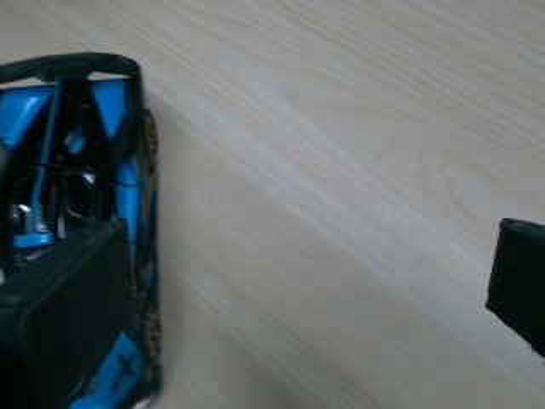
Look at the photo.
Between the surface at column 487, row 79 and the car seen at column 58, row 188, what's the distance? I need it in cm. About 22.7 centimeters.
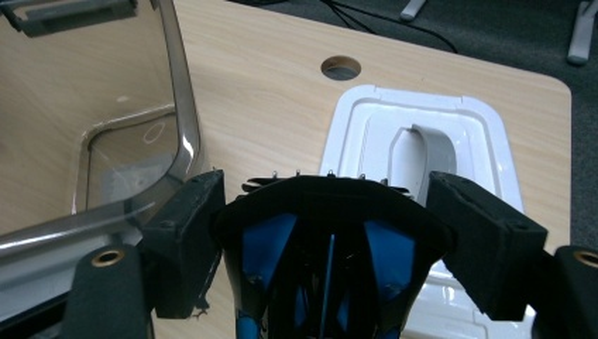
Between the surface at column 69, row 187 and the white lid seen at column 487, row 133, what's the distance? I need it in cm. About 41.5 centimeters.
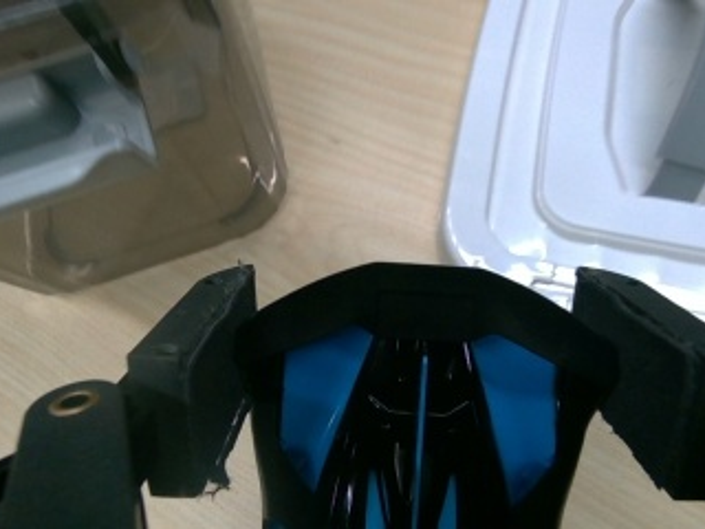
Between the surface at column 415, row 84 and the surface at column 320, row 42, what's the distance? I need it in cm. About 6.0 centimeters.
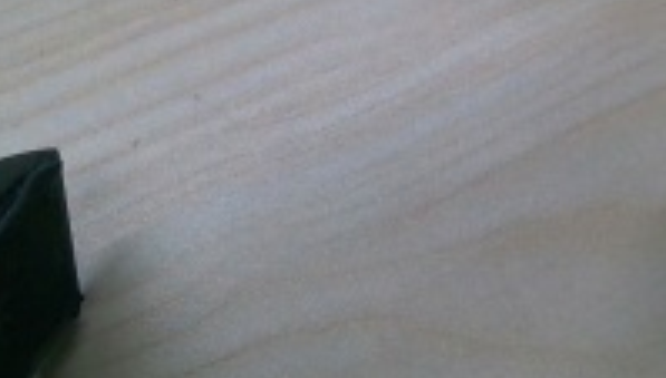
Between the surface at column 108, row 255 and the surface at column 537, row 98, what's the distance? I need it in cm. About 6.9 centimeters.
